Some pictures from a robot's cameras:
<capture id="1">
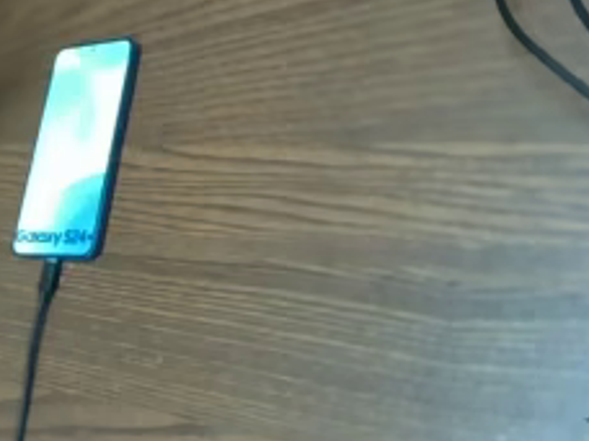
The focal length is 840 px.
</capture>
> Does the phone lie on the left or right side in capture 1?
left
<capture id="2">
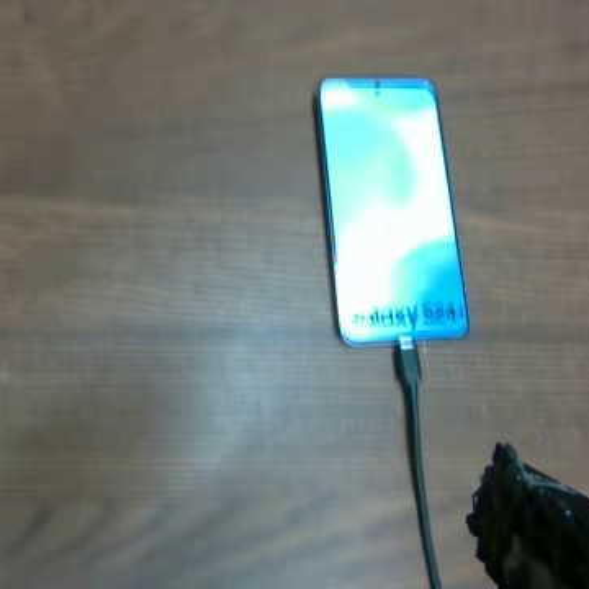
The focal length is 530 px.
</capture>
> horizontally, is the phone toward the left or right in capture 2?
right
